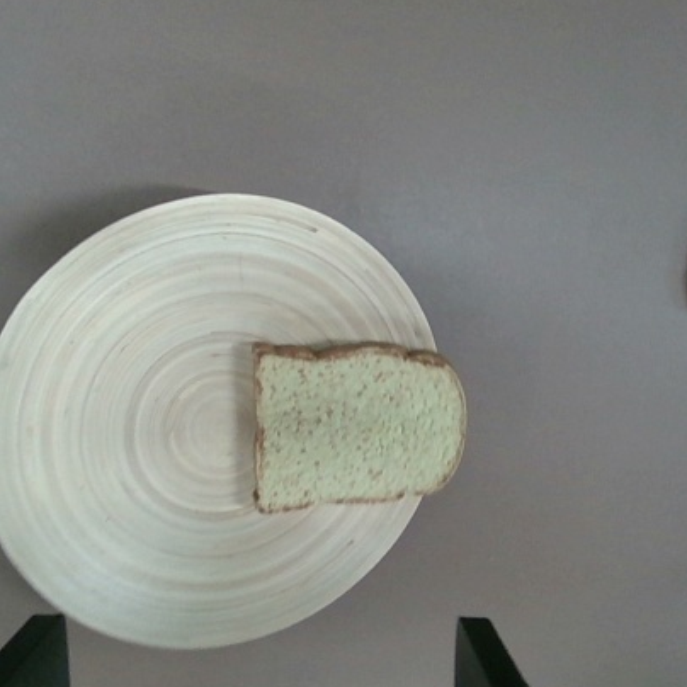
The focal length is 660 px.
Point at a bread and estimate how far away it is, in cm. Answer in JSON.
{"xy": [363, 420], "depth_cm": 44.4}
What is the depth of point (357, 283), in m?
0.424
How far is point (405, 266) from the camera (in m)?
0.468
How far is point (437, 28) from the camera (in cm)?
42.4
